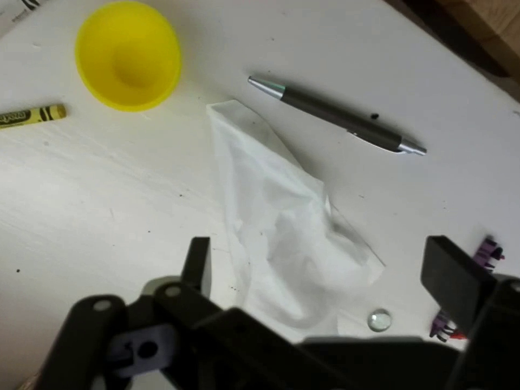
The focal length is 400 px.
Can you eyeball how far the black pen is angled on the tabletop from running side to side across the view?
25°
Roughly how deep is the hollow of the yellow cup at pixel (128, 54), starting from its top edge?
0.030 m
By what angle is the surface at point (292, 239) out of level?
3°
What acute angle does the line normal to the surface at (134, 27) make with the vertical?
55°
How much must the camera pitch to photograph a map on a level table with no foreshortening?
16°
